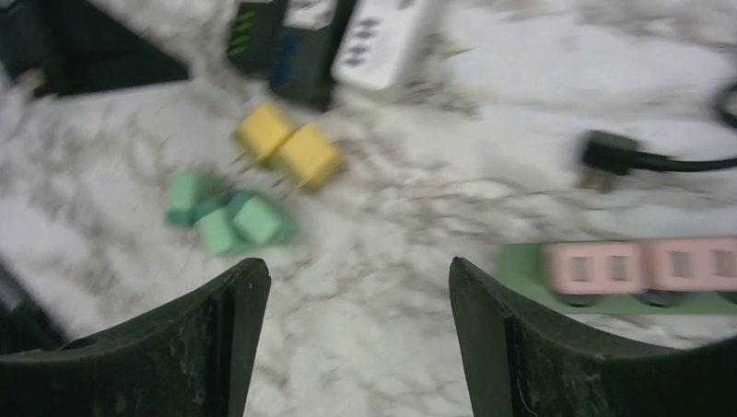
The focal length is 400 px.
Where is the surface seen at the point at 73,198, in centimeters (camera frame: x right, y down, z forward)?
(-31.3, -1.1, 42.1)

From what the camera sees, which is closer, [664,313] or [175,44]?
[664,313]

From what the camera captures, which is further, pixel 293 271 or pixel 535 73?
pixel 293 271

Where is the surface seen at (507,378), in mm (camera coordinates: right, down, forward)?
(30, 37, 86)

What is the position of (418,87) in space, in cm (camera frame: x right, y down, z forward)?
(4.0, -9.7, 32.3)

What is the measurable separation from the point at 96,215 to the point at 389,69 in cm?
33.4

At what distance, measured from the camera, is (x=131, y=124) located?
0.409 m

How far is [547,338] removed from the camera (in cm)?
7.3

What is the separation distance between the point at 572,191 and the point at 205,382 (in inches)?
10.45

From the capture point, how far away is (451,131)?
0.310 m

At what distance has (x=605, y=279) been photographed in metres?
0.198

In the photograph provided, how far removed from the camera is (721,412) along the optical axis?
3.7 cm

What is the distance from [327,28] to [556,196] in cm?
21.3

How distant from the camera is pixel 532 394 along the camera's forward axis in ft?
0.236

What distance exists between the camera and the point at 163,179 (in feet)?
1.271

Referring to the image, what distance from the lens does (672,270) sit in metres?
0.191

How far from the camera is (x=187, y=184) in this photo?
0.330 m

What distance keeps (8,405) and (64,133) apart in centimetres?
49.5

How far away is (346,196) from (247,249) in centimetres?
10.2

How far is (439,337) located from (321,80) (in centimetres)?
21.7

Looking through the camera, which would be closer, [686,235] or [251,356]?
[251,356]

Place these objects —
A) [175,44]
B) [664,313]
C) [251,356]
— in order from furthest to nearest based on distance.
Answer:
[175,44], [664,313], [251,356]

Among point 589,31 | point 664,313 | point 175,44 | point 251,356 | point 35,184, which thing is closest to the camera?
point 251,356
